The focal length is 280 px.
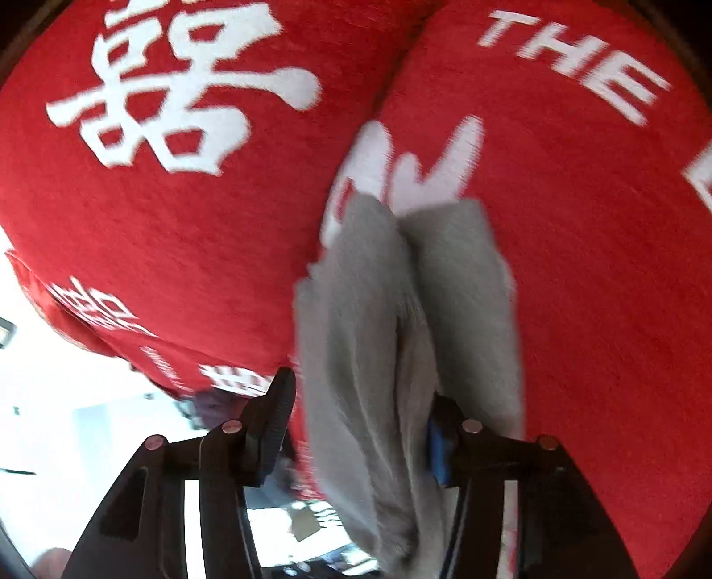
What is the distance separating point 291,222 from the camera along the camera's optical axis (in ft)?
0.829

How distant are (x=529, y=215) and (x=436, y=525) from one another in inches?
5.25

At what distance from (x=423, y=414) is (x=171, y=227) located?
0.245 meters

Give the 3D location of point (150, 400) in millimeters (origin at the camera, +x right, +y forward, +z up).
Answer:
(-2495, 2437, -1306)

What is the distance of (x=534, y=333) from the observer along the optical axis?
0.297 feet

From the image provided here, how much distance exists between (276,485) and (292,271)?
0.971 m

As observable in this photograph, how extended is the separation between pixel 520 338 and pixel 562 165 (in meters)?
0.071

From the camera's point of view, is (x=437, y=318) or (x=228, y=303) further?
(x=228, y=303)

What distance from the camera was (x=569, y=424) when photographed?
0.238ft

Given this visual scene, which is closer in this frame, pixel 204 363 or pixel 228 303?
pixel 228 303

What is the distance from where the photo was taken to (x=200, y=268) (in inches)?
10.22

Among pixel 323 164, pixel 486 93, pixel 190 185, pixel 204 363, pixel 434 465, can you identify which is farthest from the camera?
pixel 204 363

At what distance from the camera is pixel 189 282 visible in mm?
281

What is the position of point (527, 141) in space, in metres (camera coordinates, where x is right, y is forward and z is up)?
(0.071, 0.085, 0.062)

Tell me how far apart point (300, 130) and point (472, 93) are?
0.117 m

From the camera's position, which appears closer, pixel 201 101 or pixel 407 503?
pixel 407 503

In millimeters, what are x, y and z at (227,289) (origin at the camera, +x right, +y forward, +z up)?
(-153, 305, 2)

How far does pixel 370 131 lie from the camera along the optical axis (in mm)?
187

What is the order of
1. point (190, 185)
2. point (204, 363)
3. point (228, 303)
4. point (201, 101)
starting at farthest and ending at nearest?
point (204, 363), point (228, 303), point (190, 185), point (201, 101)

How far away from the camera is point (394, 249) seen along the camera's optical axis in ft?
0.409

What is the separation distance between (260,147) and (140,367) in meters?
0.936

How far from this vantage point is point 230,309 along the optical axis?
346mm

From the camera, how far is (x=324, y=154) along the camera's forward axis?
0.200m
